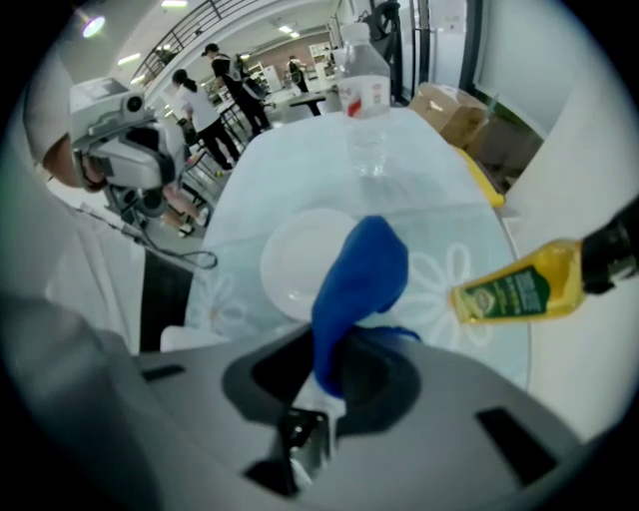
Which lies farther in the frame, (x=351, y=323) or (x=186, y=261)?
(x=186, y=261)

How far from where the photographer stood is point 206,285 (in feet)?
0.770

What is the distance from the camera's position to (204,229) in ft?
4.712

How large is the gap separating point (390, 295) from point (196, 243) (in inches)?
77.94

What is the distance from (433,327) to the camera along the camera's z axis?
0.462ft

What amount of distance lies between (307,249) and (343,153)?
0.776ft

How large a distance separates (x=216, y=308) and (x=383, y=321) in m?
0.259

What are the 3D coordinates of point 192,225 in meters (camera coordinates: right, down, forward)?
(-1.696, -0.322, 1.531)

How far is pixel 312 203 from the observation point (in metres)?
0.251

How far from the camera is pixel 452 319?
138mm

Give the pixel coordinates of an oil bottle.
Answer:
[518, 289]

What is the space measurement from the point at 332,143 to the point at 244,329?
0.421m

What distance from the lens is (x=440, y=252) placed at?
172 mm

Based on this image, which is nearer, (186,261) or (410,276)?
(410,276)

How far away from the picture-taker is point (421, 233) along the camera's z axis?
0.616ft

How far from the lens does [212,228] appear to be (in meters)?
0.295

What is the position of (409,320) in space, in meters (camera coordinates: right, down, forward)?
(0.099, 0.083, 0.151)

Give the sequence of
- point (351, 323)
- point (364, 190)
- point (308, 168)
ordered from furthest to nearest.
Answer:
1. point (308, 168)
2. point (364, 190)
3. point (351, 323)

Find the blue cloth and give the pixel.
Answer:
[359,280]
